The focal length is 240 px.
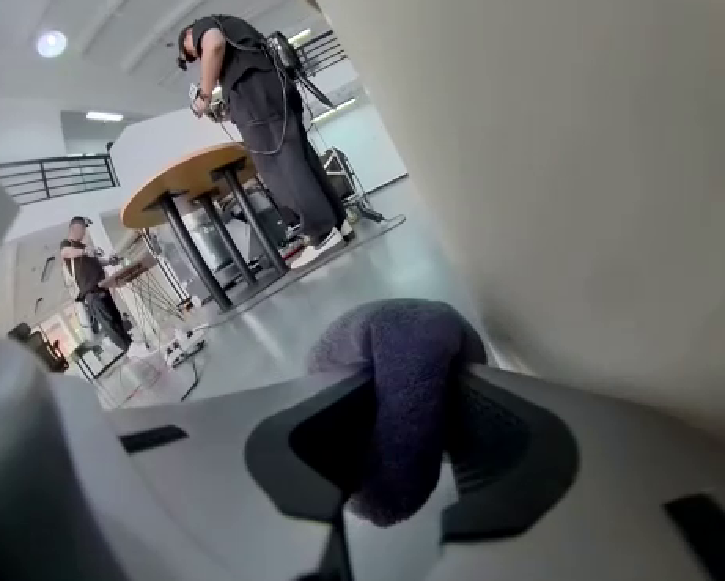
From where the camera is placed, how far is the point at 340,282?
75.6 centimetres

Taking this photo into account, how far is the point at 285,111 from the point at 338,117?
4889 mm

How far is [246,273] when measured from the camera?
66.26 inches

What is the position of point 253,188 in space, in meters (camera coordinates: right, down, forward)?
(-0.937, -0.813, 1.822)

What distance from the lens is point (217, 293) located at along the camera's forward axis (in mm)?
1300

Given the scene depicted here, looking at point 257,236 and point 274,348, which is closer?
point 274,348

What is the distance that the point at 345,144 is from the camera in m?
4.901

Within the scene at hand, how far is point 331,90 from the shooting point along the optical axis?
3.636m

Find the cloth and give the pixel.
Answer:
(397, 377)

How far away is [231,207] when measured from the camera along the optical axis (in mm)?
1848

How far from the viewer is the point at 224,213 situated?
1.851 meters

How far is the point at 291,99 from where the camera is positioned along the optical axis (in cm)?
89.8

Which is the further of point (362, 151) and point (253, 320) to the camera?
point (362, 151)

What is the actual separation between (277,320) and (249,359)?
0.174 m

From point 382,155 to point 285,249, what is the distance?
13.763ft

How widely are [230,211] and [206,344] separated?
1366mm

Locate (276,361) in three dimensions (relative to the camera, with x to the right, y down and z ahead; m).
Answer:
(-0.187, 0.154, 0.512)

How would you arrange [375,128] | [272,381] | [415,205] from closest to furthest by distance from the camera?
1. [272,381]
2. [415,205]
3. [375,128]
